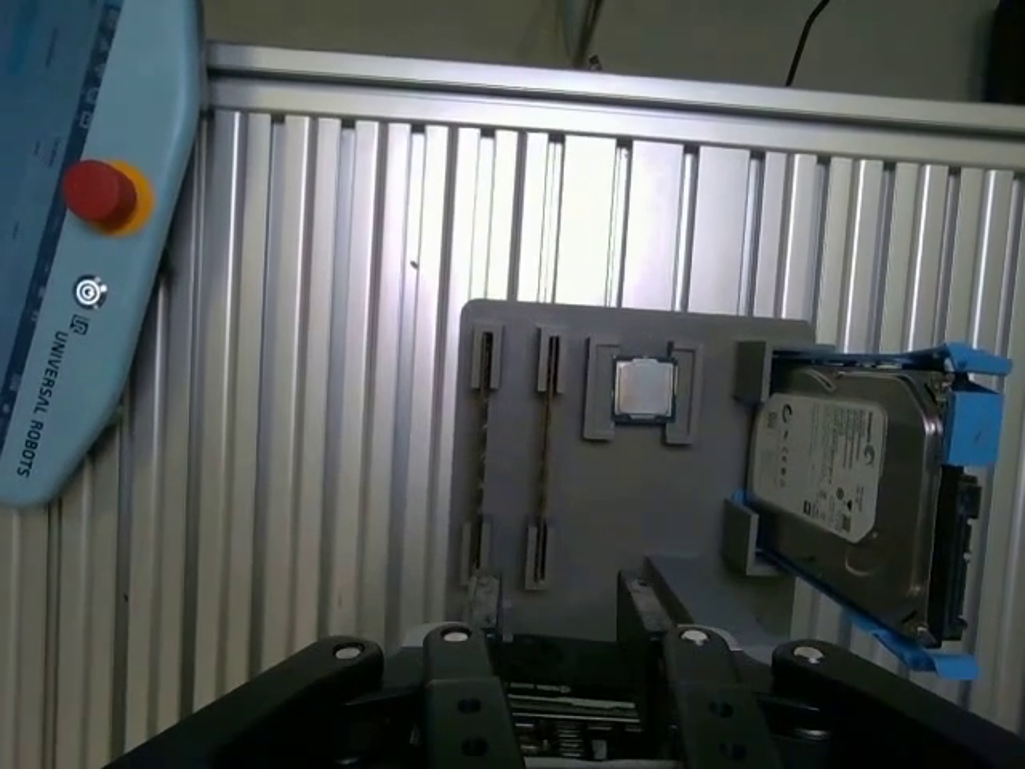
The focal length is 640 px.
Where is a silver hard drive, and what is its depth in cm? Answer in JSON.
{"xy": [848, 481], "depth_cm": 26.9}
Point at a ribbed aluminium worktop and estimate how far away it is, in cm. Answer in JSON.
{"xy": [321, 401], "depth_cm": 36.5}
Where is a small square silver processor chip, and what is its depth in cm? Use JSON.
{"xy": [643, 388], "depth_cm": 35.3}
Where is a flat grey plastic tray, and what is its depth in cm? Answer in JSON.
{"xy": [639, 511], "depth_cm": 36.8}
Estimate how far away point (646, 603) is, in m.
0.13
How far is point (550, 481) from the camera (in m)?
0.36
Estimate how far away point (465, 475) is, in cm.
36.5
